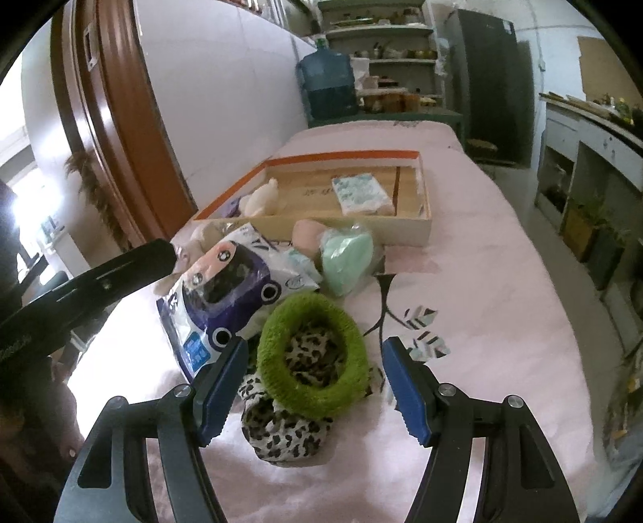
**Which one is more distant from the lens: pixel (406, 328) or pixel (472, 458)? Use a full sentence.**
Given pixel (406, 328) and pixel (472, 458), the farther one from the lens is pixel (406, 328).

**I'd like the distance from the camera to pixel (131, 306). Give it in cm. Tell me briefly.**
In camera coordinates, pixel (131, 306) has a depth of 25.5 cm.

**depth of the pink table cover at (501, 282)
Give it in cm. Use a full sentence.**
From where the picture was taken, the pink table cover at (501, 282) is about 17.8 cm away.

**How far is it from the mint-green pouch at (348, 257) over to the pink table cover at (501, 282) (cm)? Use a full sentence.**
Between the mint-green pouch at (348, 257) and the pink table cover at (501, 282), the distance is 14.3 cm.

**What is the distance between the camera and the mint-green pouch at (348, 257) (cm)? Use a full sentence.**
The picture puts the mint-green pouch at (348, 257) at a depth of 19.2 cm.

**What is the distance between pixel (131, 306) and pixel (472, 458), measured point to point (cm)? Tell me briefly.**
Going straight from pixel (131, 306) to pixel (472, 458) covers 37.3 cm.

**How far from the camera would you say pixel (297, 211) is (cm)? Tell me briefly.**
The picture puts pixel (297, 211) at a depth of 32.0 cm.

